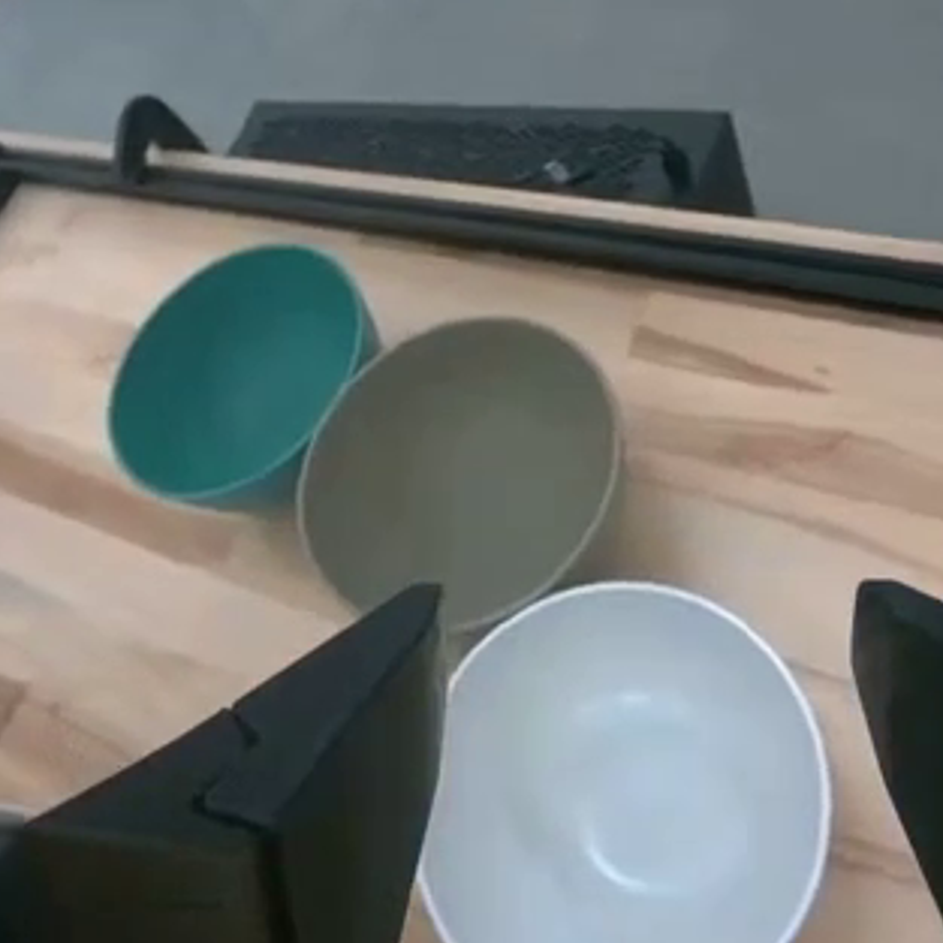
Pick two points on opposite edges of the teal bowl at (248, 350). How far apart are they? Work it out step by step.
Physical size ≈ 14.9 cm
Opposite edges: (167, 498), (309, 249)
Size in the image = √((309 - 167)² + (498 - 249)²) = 287 px
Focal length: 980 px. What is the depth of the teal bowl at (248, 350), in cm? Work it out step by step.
Depth = focal length · physical size / size in the image = 980 · 14.9 / 287 = 50.9 cm
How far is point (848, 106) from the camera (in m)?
1.631
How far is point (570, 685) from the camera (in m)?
0.391
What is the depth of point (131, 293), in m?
0.660
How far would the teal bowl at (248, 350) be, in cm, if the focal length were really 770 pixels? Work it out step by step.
Depth = focal length · physical size / size in the image = 770 · 14.9 / 287 = 40.0 cm
